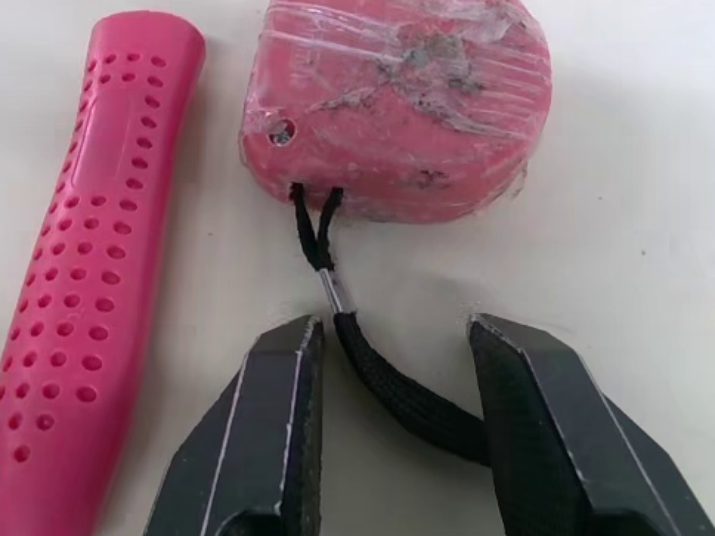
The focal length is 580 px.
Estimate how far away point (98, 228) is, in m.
0.10
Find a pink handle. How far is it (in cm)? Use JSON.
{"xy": [74, 352], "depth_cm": 8.6}
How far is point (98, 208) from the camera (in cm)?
9.7
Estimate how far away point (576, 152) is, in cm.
12.1
